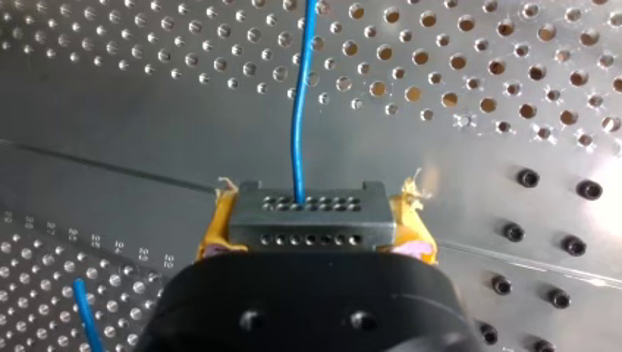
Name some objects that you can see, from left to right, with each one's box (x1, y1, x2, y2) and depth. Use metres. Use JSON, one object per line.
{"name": "perforated metal board", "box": [0, 0, 622, 285], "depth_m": 0.300}
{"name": "perforated metal board", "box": [0, 219, 166, 352], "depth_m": 0.338}
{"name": "black peg", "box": [480, 323, 497, 345], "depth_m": 0.250}
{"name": "black peg", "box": [491, 276, 512, 295], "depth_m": 0.246}
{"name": "black peg", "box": [503, 223, 525, 242], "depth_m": 0.241}
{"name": "black peg", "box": [516, 169, 540, 188], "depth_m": 0.236}
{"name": "black peg", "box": [549, 289, 571, 309], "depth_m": 0.239}
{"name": "black peg", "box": [562, 236, 587, 257], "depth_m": 0.234}
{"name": "black peg", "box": [577, 180, 603, 201], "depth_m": 0.229}

